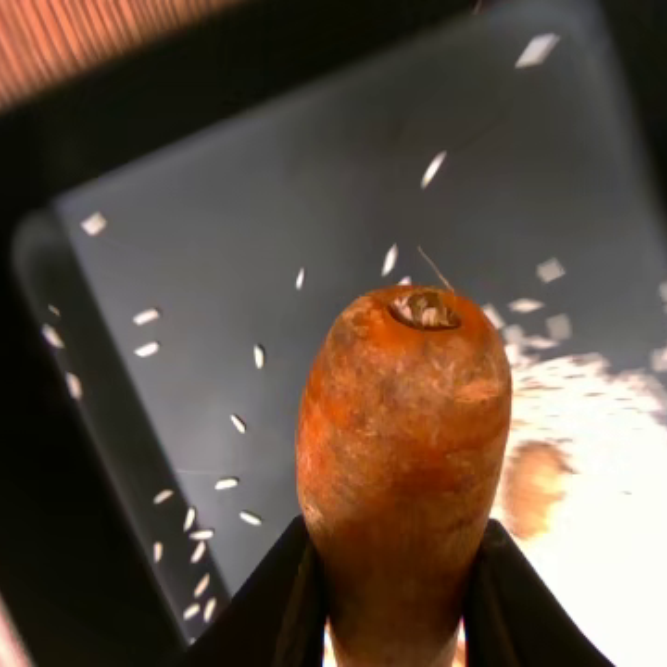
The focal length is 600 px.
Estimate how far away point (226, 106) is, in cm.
15.5
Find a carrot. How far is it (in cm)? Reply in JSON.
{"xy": [404, 406], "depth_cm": 6.9}
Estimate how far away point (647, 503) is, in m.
0.159
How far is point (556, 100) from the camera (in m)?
0.149
